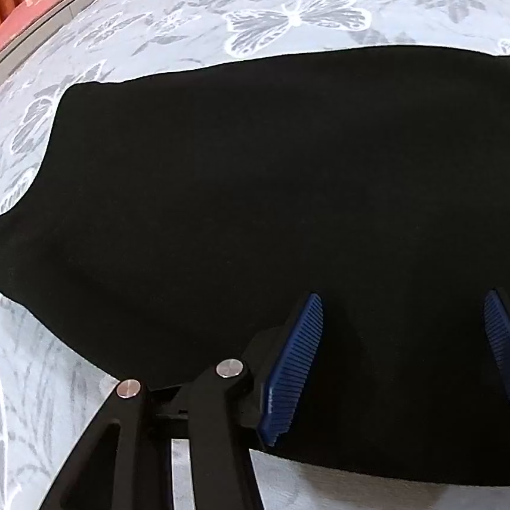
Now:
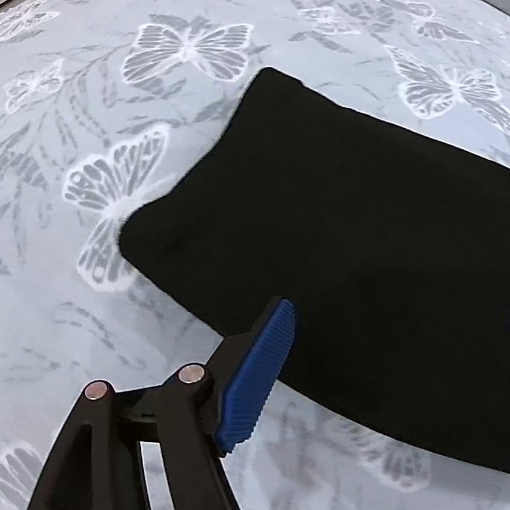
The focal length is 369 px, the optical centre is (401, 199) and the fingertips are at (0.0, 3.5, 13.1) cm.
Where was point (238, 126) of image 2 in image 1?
[54, 140]
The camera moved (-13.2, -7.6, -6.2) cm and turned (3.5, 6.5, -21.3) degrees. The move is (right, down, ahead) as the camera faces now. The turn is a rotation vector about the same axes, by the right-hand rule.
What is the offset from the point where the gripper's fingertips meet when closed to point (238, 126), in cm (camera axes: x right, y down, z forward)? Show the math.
Match in image 1: (54, 140)
Lens distortion: too large to triangulate
Depth ≈ 20.8 cm
Right of the camera ≈ -10.1 cm
Down from the camera ≈ -4.5 cm
Offset = (right, down, depth) - fingertips = (-10.1, -4.5, 20.8) - (0.0, 3.5, 13.1) = (-10.1, -8.0, 7.7) cm
Between the fingers? no
